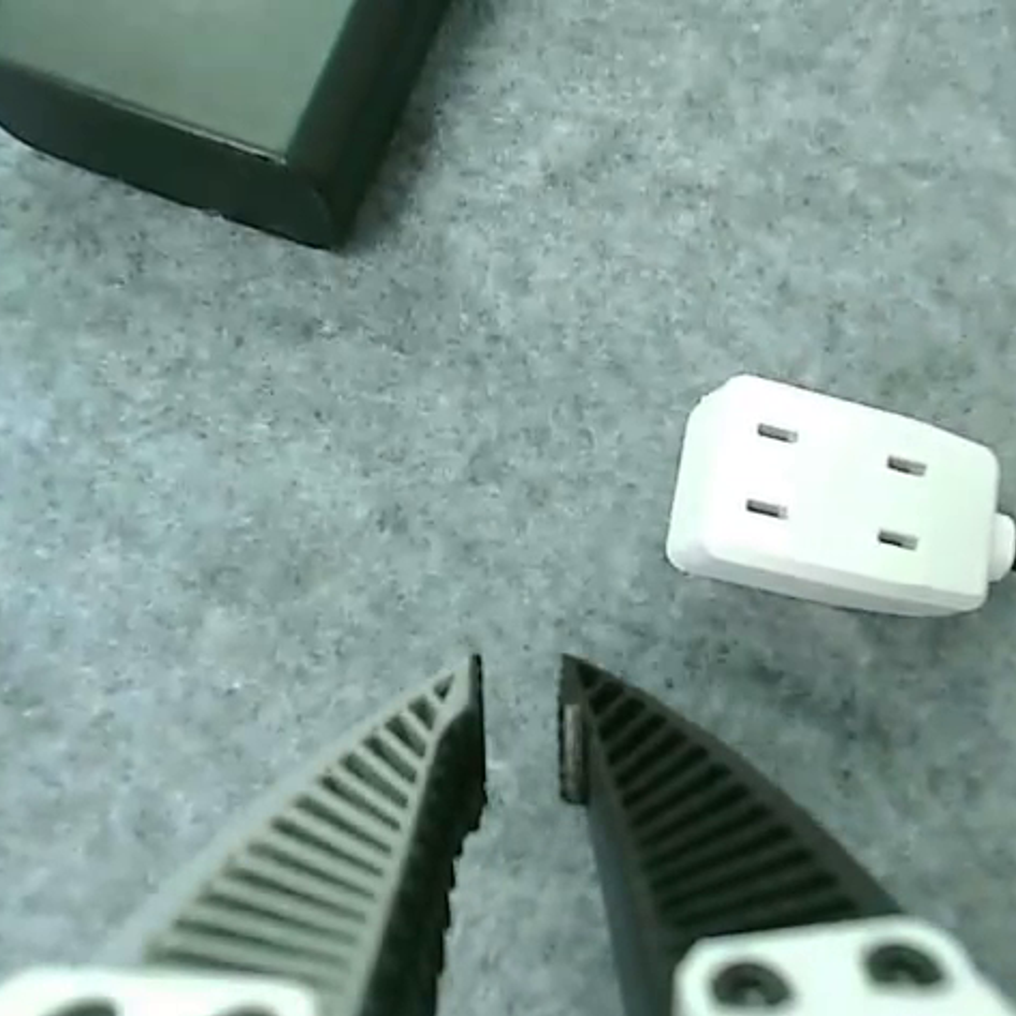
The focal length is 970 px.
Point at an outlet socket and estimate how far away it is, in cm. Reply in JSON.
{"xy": [834, 499], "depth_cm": 14.9}
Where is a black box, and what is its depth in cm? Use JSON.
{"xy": [205, 89], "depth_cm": 15.3}
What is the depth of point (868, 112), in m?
0.189
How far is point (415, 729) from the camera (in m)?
0.109
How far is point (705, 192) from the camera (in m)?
0.183
